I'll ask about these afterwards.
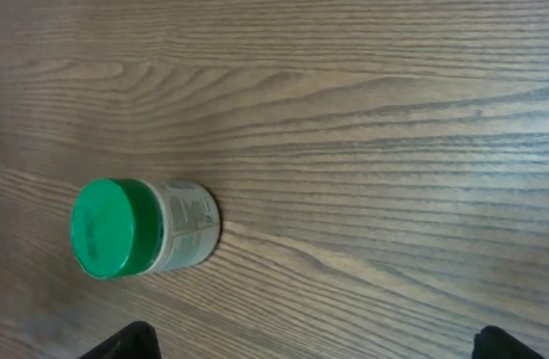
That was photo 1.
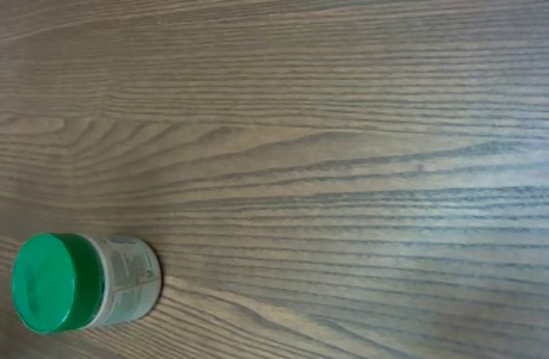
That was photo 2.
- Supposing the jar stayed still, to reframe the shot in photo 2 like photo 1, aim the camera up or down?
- Down
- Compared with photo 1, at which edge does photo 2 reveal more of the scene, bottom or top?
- Top
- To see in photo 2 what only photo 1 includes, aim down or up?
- Down
